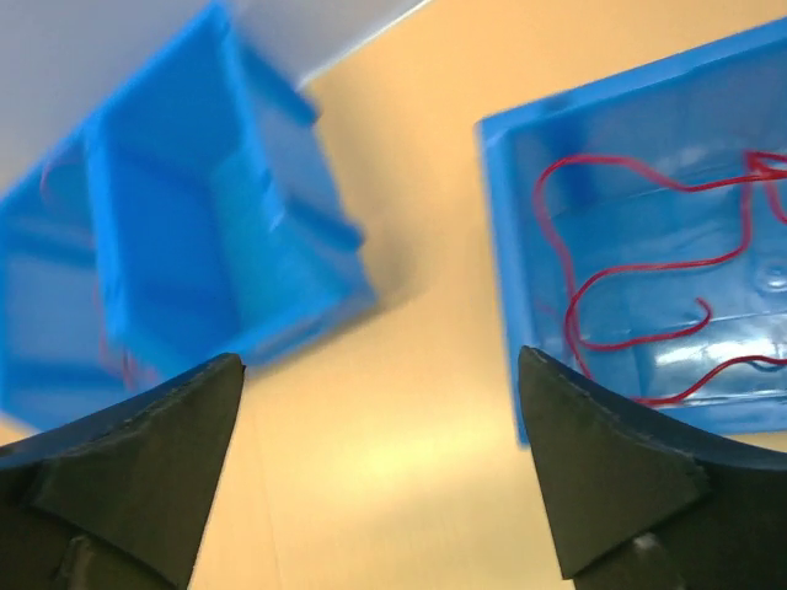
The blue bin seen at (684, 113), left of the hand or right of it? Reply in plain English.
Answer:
It's right for the blue bin seen at (684, 113).
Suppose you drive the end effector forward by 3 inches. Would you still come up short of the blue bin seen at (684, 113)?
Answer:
Yes.
